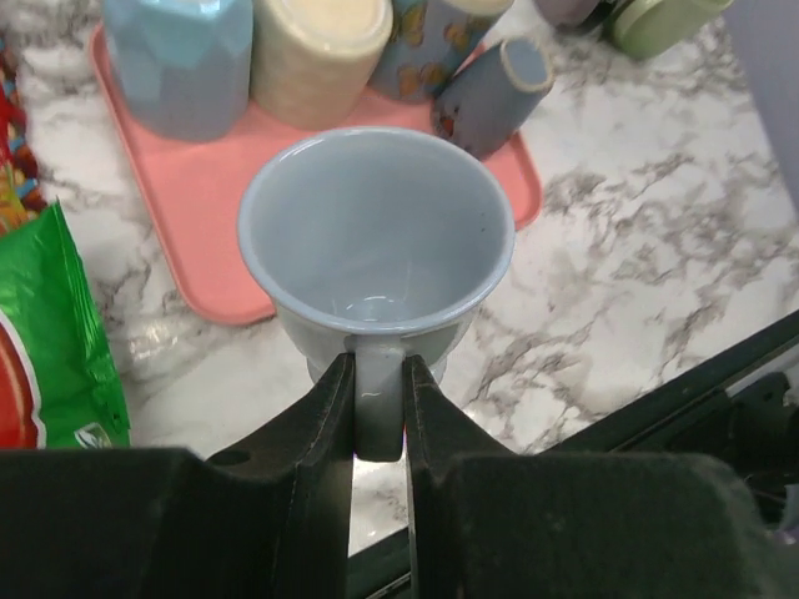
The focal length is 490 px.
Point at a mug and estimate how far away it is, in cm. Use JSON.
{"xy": [376, 230], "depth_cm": 19.3}
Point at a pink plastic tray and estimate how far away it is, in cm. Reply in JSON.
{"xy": [192, 184], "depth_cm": 32.5}
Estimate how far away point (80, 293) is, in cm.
23.8
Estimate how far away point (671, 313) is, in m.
0.485
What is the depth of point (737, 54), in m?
0.612
